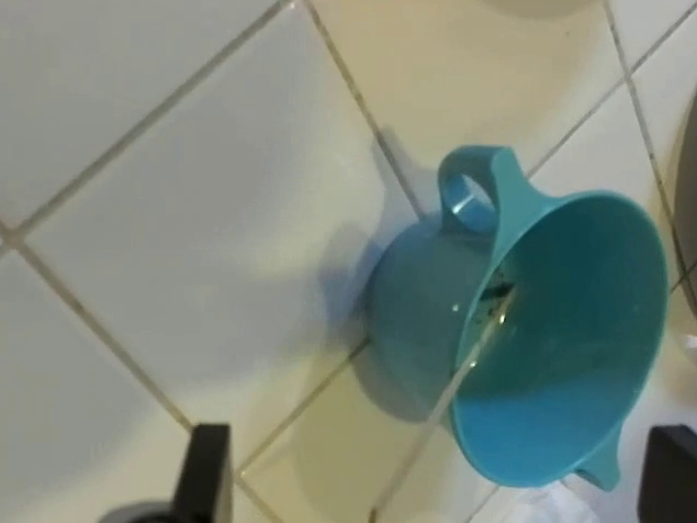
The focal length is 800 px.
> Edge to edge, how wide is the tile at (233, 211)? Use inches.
4.1 inches
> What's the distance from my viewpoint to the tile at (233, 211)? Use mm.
246 millimeters
